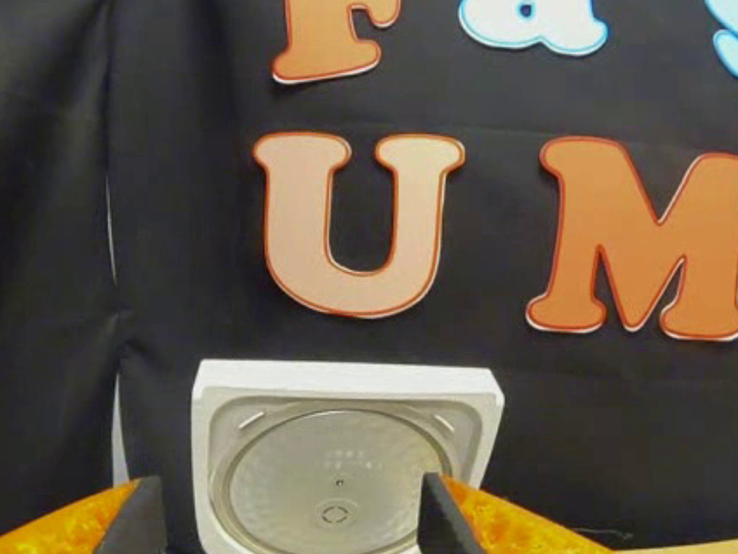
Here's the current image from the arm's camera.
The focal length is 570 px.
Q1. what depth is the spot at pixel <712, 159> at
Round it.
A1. 72 cm or so.

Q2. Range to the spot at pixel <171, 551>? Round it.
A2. Its depth is about 101 cm.

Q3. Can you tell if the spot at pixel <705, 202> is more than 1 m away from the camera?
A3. no

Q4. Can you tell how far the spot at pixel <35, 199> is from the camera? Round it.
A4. Roughly 73 cm from the viewpoint.

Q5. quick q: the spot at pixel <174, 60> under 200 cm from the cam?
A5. yes

